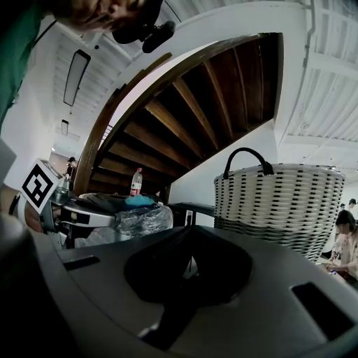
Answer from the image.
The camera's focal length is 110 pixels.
Is the basket seen at [278, 203] set back farther from the camera than the spot at pixel [206, 208]? Answer: no
camera-to-spot at pixel [141, 166] minus camera-to-spot at pixel [258, 166] (inches)? Number only. Answer: 49.0
Which is further off, the spot at pixel [281, 238] or the spot at pixel [140, 105]? Answer: spot at pixel [140, 105]
Could you estimate how far the spot at pixel [232, 137] is from the camera (inches)? Number only. Answer: 54.8
Tell me how far into the scene the spot at pixel [230, 159] sits, measured from the camera. Measure in inches. Number only. Answer: 10.8
